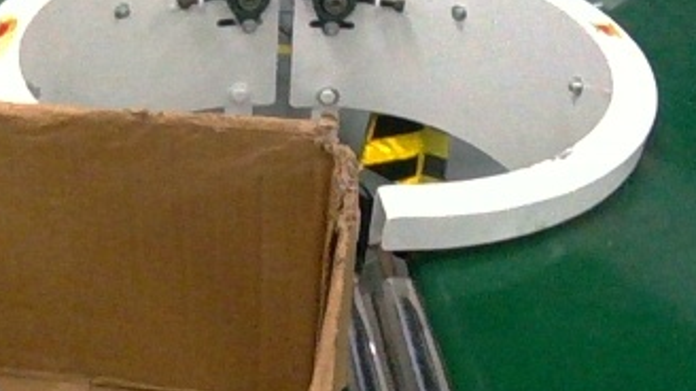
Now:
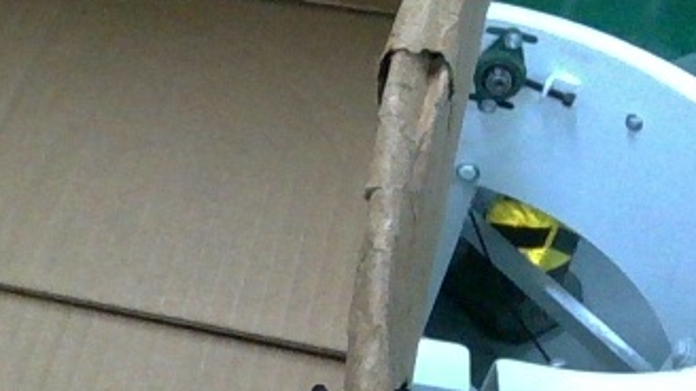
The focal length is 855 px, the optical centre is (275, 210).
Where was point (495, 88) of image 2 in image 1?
[333, 8]
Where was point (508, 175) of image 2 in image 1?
[363, 89]
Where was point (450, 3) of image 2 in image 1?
moved
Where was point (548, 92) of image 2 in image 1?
[380, 3]
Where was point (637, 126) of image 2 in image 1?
[462, 15]
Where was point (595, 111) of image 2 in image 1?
[425, 11]
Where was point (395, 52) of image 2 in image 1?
moved
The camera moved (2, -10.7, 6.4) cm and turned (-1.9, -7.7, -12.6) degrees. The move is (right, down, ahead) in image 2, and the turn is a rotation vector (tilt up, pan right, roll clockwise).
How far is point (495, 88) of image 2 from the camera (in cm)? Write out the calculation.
In image 1: (333, 8)
Lens distortion: small
Corrected for the turn = (333, 8) rotated by (1.9, 7.7, 12.6) degrees = (498, 4)
Parallax in y = 4 - 88 = -84 px
Pixels from centre = 4 - 210 = -206 px
Depth = (focal length · move down - pixels from centre · move ahead) / parallax = (855 · (-10.7) - (-206) · 6.4) / (-84) = (-9148.5 - (-1318.4)) / (-84) = -7830.1 / (-84) = 93.2 cm
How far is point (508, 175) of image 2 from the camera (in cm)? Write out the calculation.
In image 1: (363, 89)
Lens distortion: small
Corrected for the turn = (363, 89) rotated by (1.9, 7.7, 12.6) degrees = (510, 92)
Parallax in y = 92 - 175 = -83 px
Pixels from centre = 92 - 210 = -118 px
Depth = (focal length · move down - pixels from centre · move ahead) / parallax = (855 · (-10.7) - (-118) · 6.4) / (-83) = (-9148.5 - (-755.2)) / (-83) = -8393.3 / (-83) = 101.1 cm
